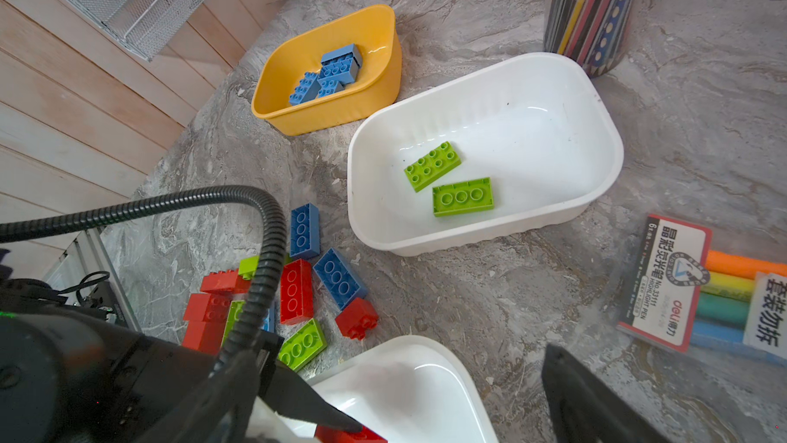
Prompt: Move the jaws to point at the white tub @ (523, 119): how far each way, in m?
Response: 0.152 metres right and 0.015 metres up.

Prompt: I'm aiming for the on-edge blue brick @ (344, 285): left or right from here?
Response: Hmm, left.

Prompt: Compute the distance along the gripper's forward axis from the finger tips to the white tub @ (523, 119). Answer in m.
Response: About 0.274 metres, forward only.

Prompt: How much does the wrist need to advance for the fingertips to be even with the on-edge blue brick @ (344, 285), in m?
Response: 0.185 metres forward.

